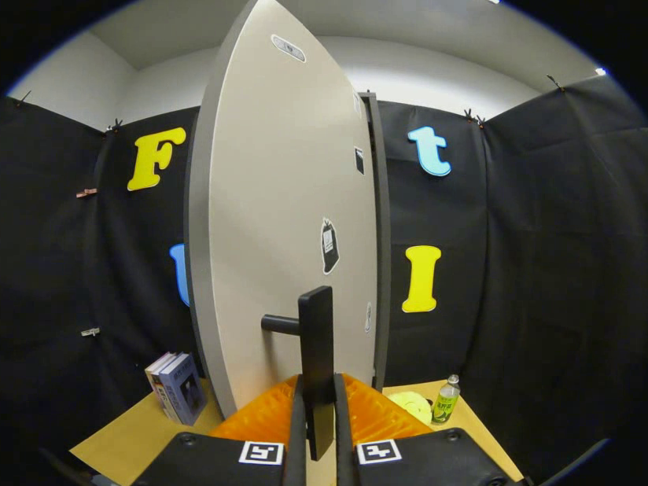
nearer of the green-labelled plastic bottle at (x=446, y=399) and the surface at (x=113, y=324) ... green-labelled plastic bottle at (x=446, y=399)
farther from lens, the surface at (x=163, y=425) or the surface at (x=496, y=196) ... surface at (x=496, y=196)
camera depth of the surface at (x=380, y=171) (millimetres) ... 418
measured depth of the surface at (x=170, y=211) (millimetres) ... 908
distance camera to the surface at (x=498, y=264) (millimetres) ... 913
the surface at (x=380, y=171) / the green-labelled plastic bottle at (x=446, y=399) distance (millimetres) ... 690
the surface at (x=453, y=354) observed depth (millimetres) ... 955
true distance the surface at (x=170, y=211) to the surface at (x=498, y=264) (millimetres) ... 1380
